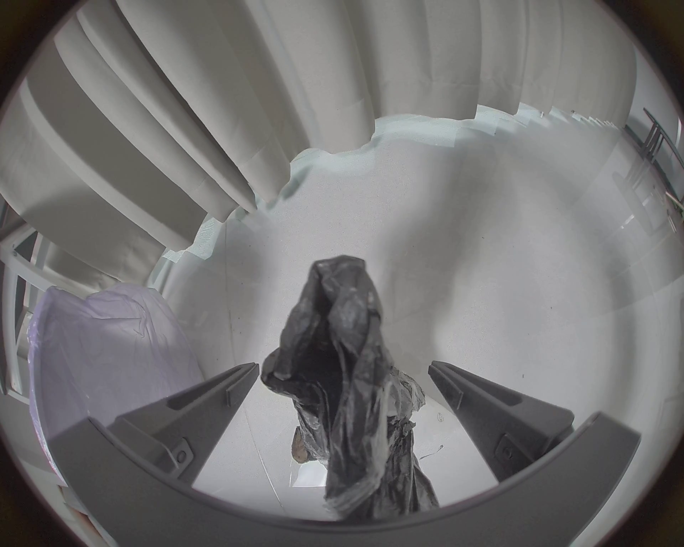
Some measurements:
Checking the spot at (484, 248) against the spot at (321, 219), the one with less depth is the spot at (484, 248).
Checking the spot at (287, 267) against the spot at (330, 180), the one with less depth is the spot at (287, 267).
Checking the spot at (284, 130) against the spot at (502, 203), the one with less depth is the spot at (502, 203).
